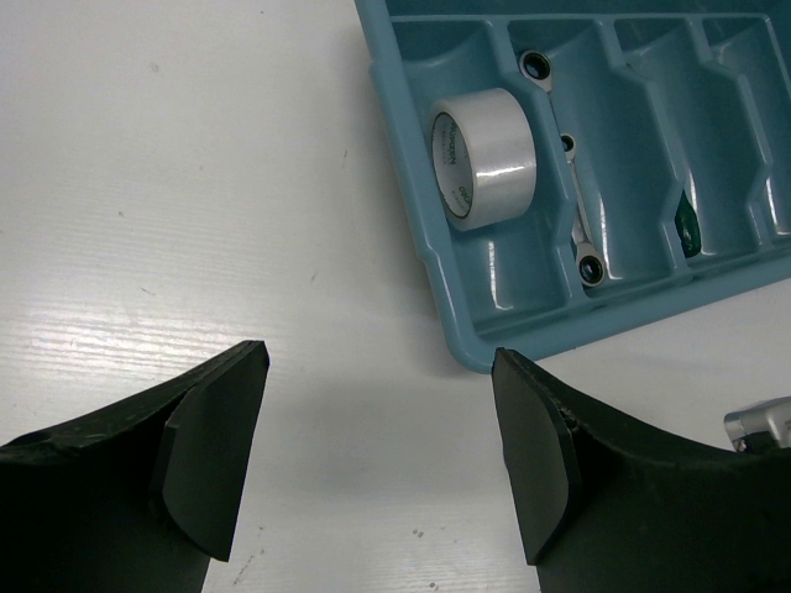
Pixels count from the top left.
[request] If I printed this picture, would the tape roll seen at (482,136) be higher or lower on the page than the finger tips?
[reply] higher
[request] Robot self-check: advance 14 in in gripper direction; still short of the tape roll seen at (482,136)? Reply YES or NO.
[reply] NO
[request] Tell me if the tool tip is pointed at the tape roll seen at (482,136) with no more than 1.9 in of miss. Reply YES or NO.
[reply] NO
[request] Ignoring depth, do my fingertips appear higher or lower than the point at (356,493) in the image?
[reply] higher
